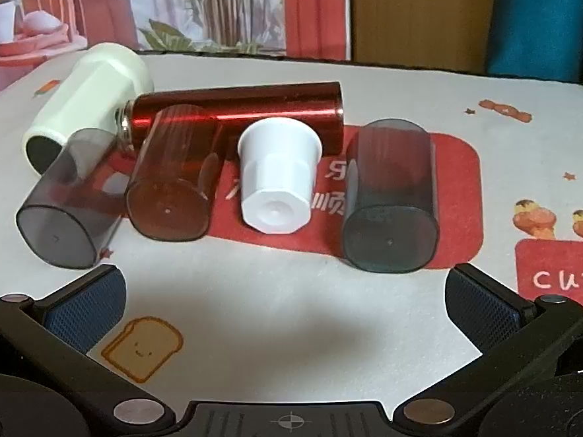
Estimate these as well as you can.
Determine the length of the small white cup at (280, 150).
Options: 8.6 cm | 4.4 cm
=> 8.6 cm
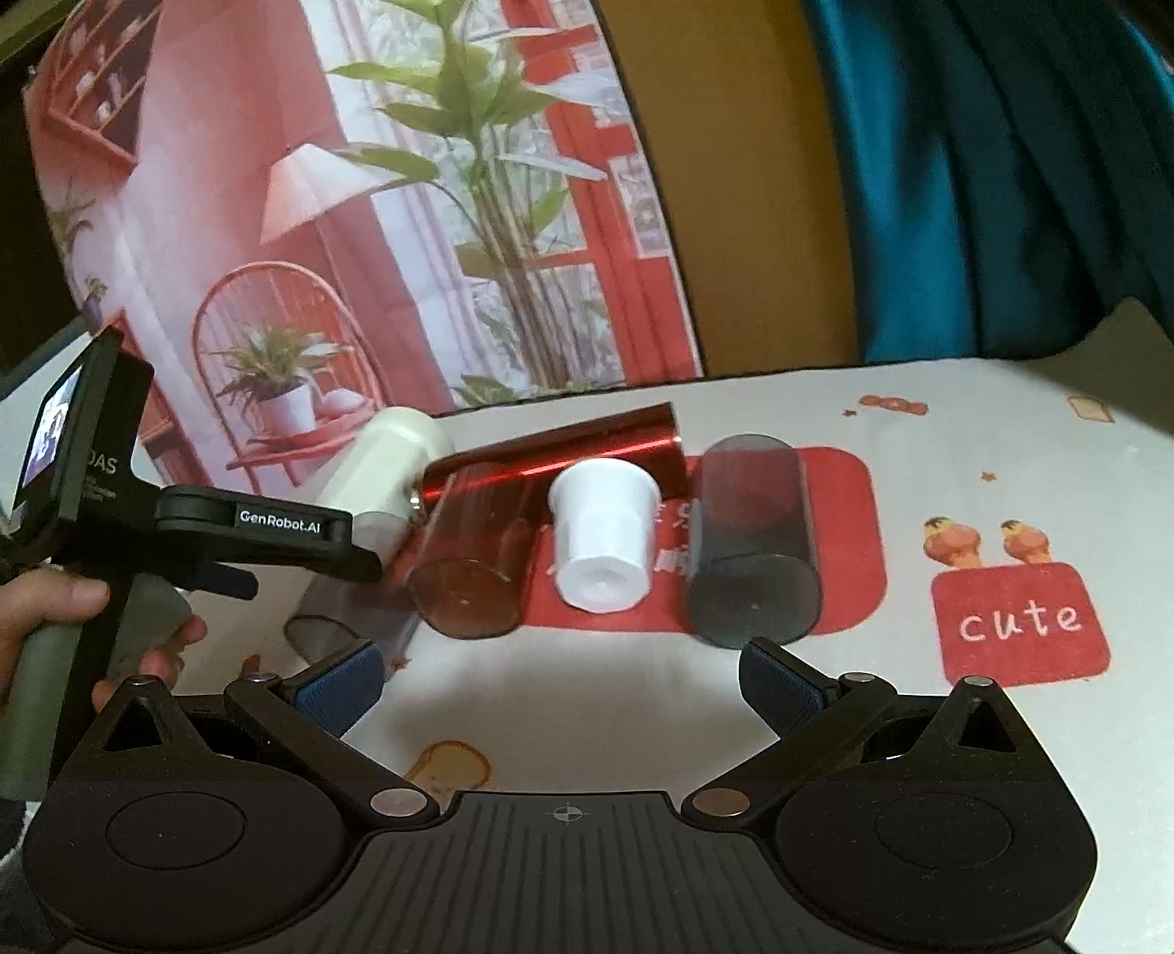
Determine the length of the white cup at (605, 501).
Options: 13.0 cm | 8.6 cm
=> 8.6 cm
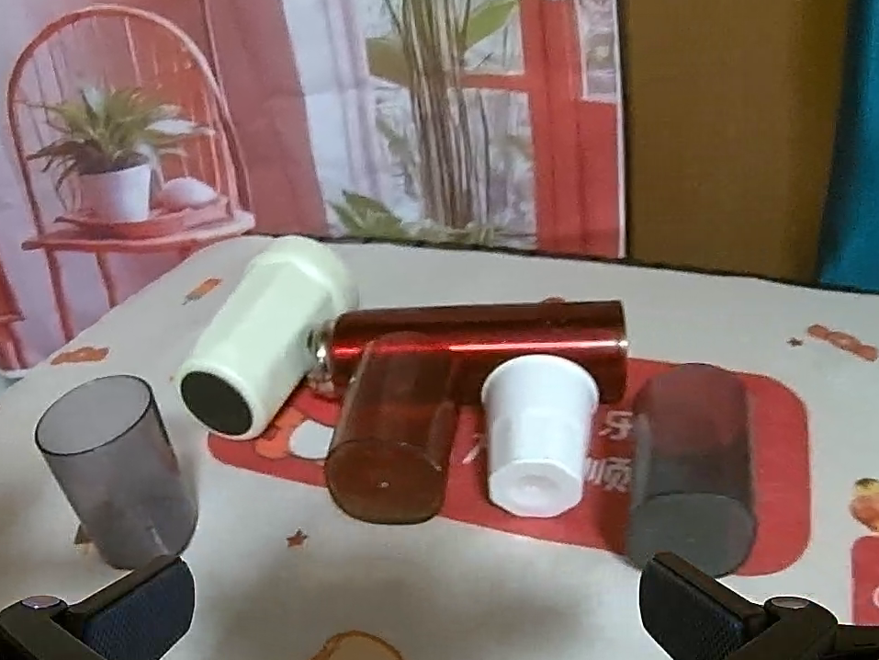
Determine the length of the white paper cup at (538, 399).
Options: 8.5 cm | 5.7 cm | 3.8 cm | 12.7 cm
=> 8.5 cm
